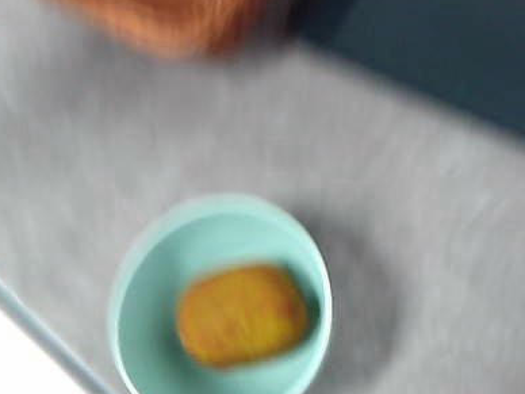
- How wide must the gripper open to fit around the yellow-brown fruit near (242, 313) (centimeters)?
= 6.9
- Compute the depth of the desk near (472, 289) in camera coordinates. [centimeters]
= 30.9
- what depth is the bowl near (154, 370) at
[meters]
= 0.328
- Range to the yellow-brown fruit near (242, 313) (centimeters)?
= 30.6
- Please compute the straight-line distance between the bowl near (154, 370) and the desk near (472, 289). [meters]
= 0.169
